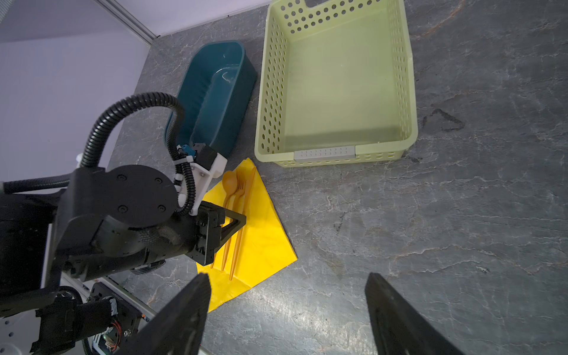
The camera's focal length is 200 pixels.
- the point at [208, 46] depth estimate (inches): 17.7
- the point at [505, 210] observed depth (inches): 9.1
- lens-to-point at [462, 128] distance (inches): 10.6
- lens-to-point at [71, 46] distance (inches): 22.6
